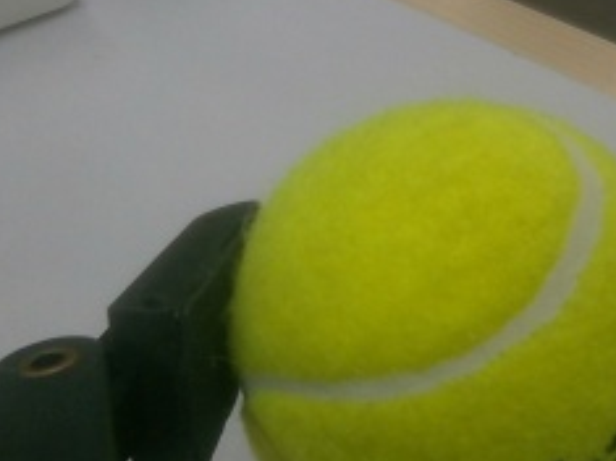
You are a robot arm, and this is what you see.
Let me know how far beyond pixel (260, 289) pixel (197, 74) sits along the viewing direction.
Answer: 22.7 centimeters.
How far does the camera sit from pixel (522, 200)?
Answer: 6.1 centimeters.
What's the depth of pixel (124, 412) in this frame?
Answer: 7.2 centimeters.
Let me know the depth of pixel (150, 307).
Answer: 7.1 centimeters.
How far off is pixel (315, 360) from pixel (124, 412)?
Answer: 2.5 centimeters.
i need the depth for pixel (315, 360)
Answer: 6.2 centimeters.
